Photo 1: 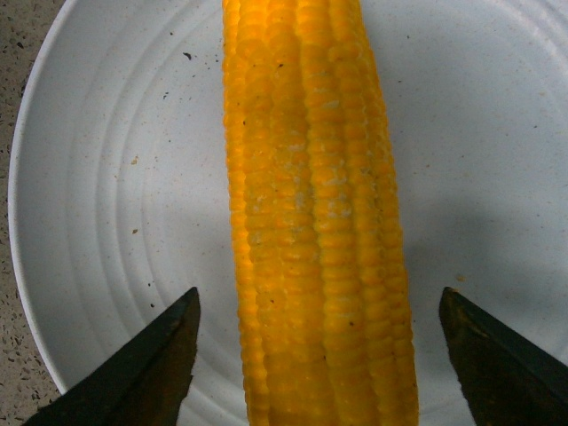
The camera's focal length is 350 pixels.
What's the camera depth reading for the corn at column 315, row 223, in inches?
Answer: Somewhere near 3.1 inches.
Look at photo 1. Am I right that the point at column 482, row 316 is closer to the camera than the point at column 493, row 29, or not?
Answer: yes
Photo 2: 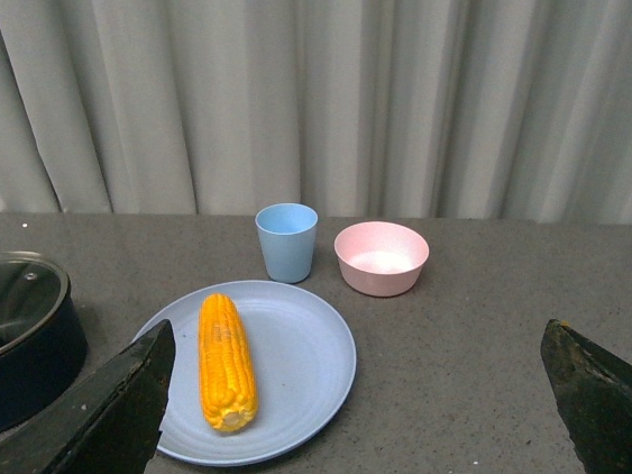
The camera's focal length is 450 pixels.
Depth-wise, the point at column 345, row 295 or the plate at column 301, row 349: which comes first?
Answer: I'd say the plate at column 301, row 349.
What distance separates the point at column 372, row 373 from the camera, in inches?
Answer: The point at column 372, row 373 sits about 17.8 inches away.
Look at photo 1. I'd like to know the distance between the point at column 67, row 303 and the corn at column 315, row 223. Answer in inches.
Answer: Just about 3.7 inches.
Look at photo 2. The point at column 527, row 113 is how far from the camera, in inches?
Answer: About 26.7 inches.
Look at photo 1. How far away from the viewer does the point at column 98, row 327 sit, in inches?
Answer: 4.8 inches from the camera.
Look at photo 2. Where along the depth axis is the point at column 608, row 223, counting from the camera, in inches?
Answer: The point at column 608, row 223 sits about 28.6 inches away.
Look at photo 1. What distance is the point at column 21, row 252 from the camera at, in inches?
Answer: Approximately 4.4 inches.
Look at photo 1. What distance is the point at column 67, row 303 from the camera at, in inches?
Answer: It's about 4.7 inches away.
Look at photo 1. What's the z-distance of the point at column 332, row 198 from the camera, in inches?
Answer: 3.1 inches.
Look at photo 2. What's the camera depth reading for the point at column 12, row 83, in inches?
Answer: Its depth is about 24.9 inches.
